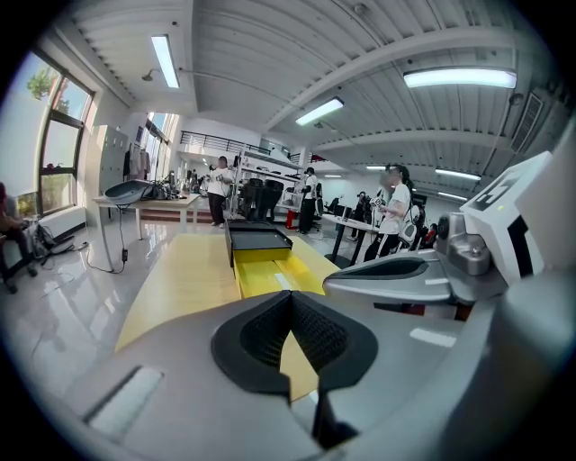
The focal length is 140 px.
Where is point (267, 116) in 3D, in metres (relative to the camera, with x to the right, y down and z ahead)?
(-3.978, -16.974, 17.168)

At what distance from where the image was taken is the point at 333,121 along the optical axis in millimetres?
16564

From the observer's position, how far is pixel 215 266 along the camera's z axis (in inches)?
111.37

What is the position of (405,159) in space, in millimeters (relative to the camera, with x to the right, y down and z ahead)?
(21467, -13122, 20231)

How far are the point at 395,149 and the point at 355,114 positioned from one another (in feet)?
33.39

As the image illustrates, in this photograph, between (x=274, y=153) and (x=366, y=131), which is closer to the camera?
(x=366, y=131)

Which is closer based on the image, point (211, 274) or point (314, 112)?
point (211, 274)

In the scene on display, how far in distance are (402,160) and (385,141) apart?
28.466 feet

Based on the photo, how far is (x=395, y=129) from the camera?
550.41 inches

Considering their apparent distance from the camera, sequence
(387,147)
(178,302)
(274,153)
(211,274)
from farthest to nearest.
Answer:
1. (274,153)
2. (387,147)
3. (211,274)
4. (178,302)

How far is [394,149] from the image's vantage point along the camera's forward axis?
18.14 m

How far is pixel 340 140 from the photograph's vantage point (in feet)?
70.35

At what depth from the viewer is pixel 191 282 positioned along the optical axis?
6.931 ft

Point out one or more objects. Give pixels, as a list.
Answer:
- drawer (262, 274)

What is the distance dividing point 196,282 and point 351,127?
80.898 feet

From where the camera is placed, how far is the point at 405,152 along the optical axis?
1791.9cm

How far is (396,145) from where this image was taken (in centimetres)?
1695.3

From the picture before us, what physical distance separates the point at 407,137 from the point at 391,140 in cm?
234.6
